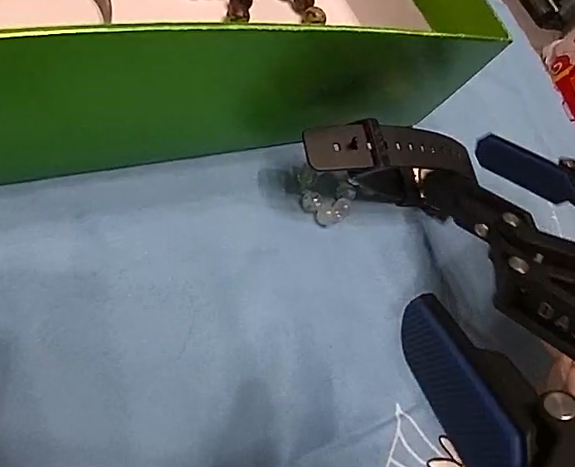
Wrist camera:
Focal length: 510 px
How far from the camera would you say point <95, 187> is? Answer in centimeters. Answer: 15.8
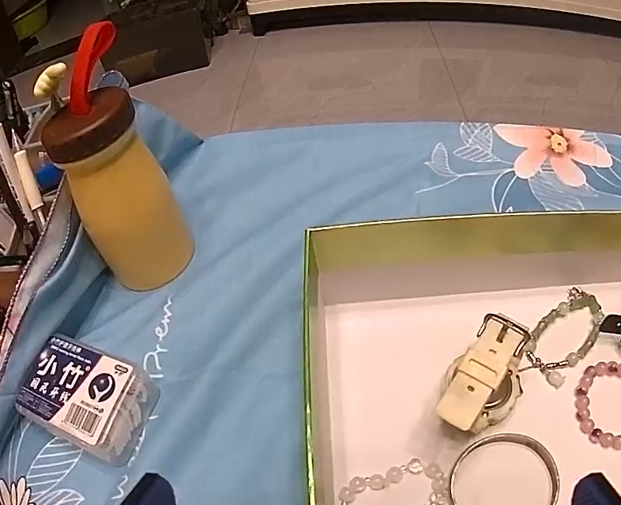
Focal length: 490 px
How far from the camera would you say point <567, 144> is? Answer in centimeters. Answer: 39.6
